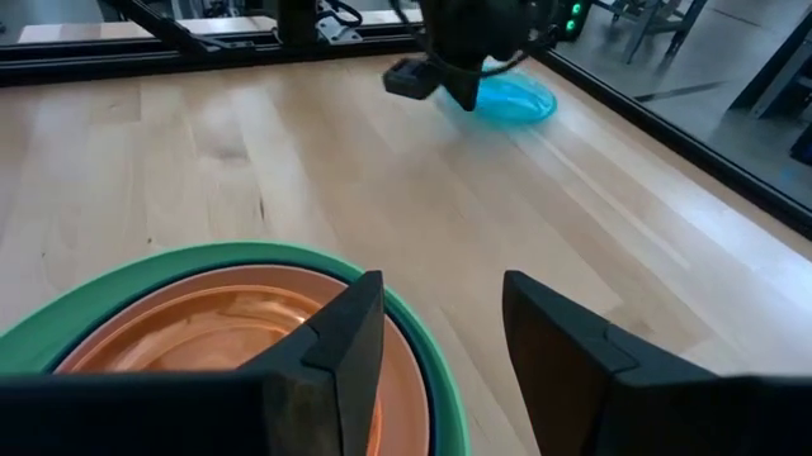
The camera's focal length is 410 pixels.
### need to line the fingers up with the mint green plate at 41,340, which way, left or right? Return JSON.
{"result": "left"}

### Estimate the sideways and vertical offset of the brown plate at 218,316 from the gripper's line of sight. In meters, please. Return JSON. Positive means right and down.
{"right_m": -0.120, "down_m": 0.075}

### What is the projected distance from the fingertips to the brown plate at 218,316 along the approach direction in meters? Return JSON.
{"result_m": 0.110}

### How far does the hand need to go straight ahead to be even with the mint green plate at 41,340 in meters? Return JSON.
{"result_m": 0.085}

